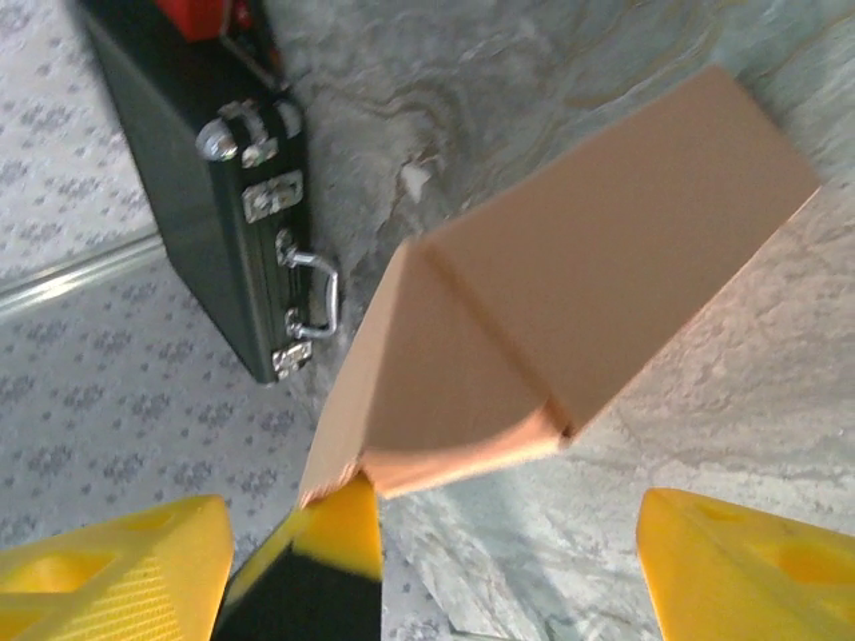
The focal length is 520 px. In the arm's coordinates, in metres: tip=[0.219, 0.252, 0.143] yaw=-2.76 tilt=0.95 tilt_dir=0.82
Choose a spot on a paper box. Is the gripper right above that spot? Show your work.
Paper box: pixel (512, 319)
Spot straight below the gripper: (777, 243)
Offset right in the image ≈ -0.009 m
Offset up in the image ≈ 0.029 m (measured in the arm's xy plane; from this camera angle, the point appears below the landing spot)
Image right, in the arm's axes = (cos(yaw), sin(yaw)) = (cos(-2.76), sin(-2.76)) = (-0.928, -0.372)
Image up, in the arm's axes = (-sin(yaw), cos(yaw)) = (0.372, -0.928)
Move = offset right * image right + offset up * image up = -0.009 * (-0.928, -0.372) + 0.029 * (0.372, -0.928) = (0.019, -0.024) m
Target = tip + move = (0.219, 0.252) + (0.019, -0.024) = (0.238, 0.228) m
Distance to move = sqrt(0.019^2 + (-0.024)^2) = 0.031 m
Lined up (within 0.02 m)? 0.031 >= 0.02, so no
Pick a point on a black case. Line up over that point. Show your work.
Black case: pixel (215, 136)
Spot straight below the gripper: (777, 243)
Offset right in the image ≈ -0.263 m
Offset up in the image ≈ -0.042 m (measured in the arm's xy plane; from this camera angle, the point appears above the landing spot)
Image right, in the arm's axes = (cos(yaw), sin(yaw)) = (cos(-2.76), sin(-2.76)) = (-0.928, -0.372)
Image up, in the arm's axes = (-sin(yaw), cos(yaw)) = (0.372, -0.928)
Move = offset right * image right + offset up * image up = -0.263 * (-0.928, -0.372) + (-0.042) * (0.372, -0.928) = (0.228, 0.137) m
Target = tip + move = (0.219, 0.252) + (0.228, 0.137) = (0.447, 0.389) m
Distance to move = sqrt(0.228^2 + 0.137^2) = 0.266 m
Already lined up (within 0.02 m)? 0.266 >= 0.02, so no
